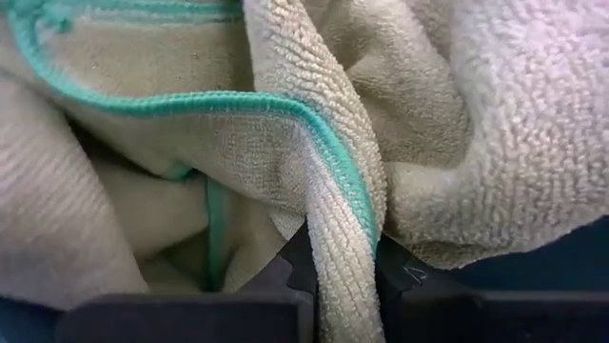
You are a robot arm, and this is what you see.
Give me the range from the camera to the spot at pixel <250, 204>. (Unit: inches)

About 5 in from the camera.

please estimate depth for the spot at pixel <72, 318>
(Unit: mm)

36 mm.

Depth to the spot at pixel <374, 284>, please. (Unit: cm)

It's 7 cm away.

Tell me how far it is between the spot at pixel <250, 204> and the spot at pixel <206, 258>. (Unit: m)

Looks like 0.03 m.

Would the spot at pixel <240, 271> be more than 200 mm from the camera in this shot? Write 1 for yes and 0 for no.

0

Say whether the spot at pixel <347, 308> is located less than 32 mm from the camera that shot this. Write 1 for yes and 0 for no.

0

